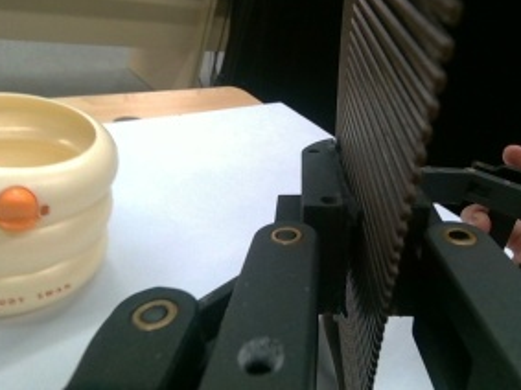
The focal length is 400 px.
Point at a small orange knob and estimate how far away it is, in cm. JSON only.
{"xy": [15, 206], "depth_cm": 18.4}
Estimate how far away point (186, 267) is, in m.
0.303
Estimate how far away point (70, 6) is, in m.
1.414
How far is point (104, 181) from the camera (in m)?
0.224
